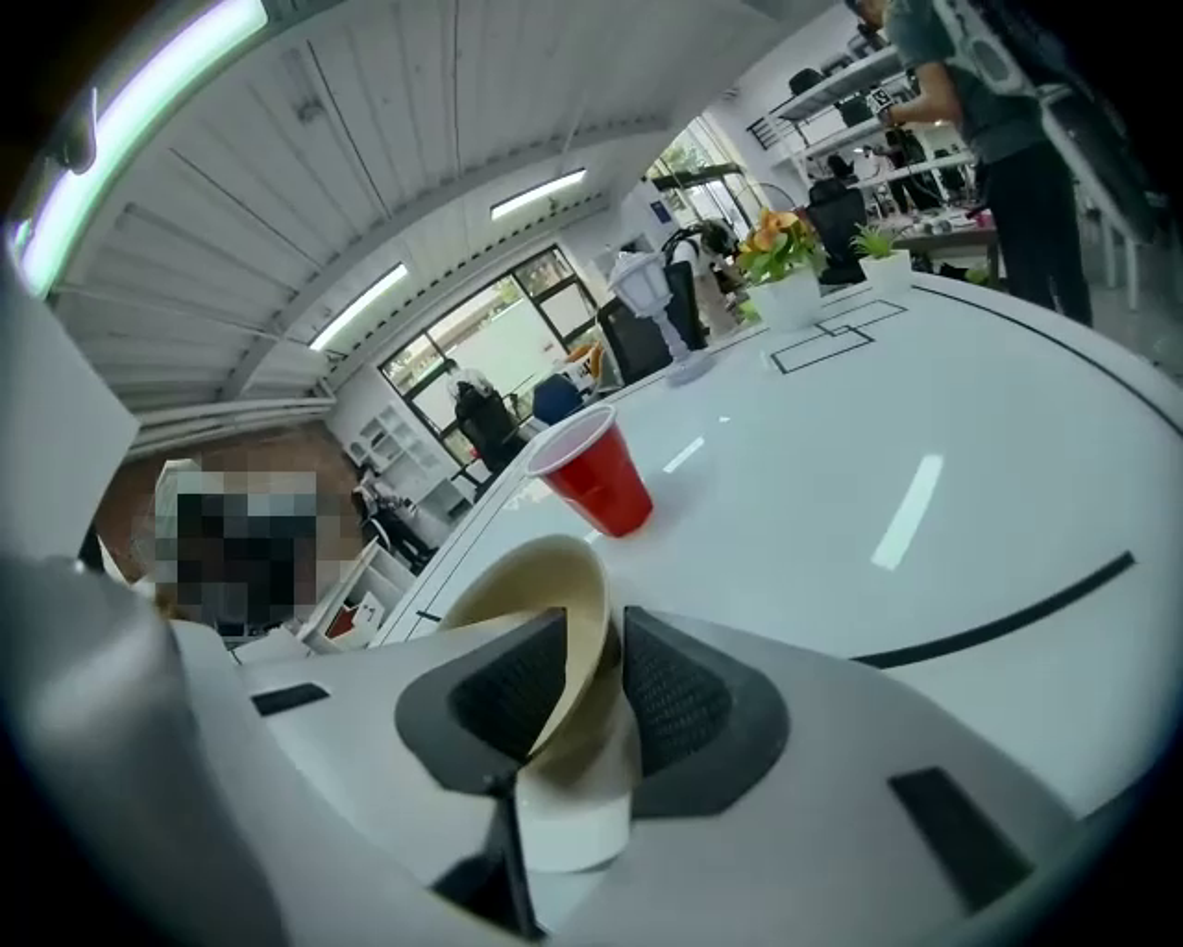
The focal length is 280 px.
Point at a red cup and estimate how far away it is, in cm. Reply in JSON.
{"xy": [585, 461], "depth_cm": 15.8}
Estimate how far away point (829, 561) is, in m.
0.098
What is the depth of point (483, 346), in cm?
365.8
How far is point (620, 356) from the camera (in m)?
1.061
